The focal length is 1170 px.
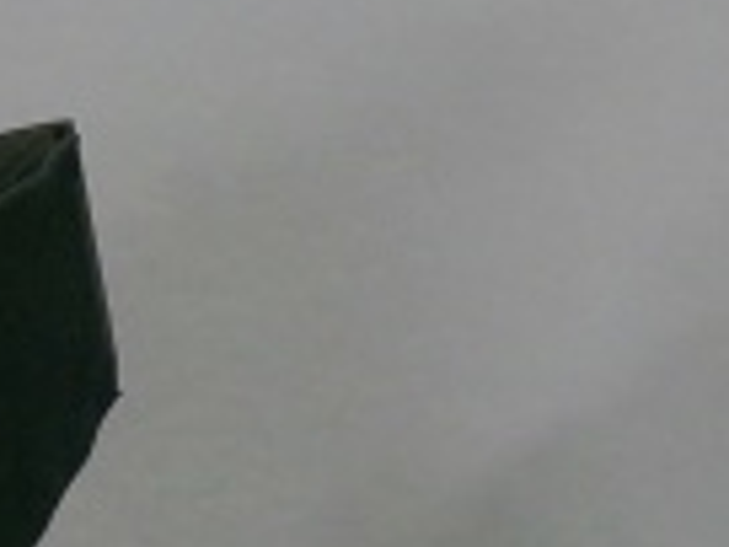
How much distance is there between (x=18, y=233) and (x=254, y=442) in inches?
3.06

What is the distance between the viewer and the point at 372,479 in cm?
15.5

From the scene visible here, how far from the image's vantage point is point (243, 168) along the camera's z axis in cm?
18.4

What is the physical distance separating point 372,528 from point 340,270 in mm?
40

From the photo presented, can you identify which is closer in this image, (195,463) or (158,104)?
(195,463)

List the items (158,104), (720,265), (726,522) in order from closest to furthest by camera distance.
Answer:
(726,522)
(720,265)
(158,104)

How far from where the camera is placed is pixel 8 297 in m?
0.09

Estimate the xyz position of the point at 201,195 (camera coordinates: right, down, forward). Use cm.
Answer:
(-2.4, -1.2, 18.2)

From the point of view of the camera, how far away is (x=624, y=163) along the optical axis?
6.99 inches

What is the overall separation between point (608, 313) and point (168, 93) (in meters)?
0.08

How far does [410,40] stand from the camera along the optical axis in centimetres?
19.5

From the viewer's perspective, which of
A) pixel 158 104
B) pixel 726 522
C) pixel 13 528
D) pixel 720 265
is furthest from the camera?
pixel 158 104

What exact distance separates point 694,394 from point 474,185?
0.05 m

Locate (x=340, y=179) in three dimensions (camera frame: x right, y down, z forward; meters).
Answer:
(-0.003, -0.014, 0.181)

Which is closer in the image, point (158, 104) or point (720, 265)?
point (720, 265)

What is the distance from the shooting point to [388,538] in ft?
0.49

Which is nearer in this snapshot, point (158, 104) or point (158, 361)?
point (158, 361)

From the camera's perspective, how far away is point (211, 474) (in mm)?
158

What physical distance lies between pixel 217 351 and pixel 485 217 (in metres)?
0.04

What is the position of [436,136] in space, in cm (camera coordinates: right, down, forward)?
(1.2, -2.1, 18.4)

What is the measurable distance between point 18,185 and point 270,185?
0.313 ft

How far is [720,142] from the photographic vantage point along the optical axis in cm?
17.8

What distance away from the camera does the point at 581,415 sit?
157 mm
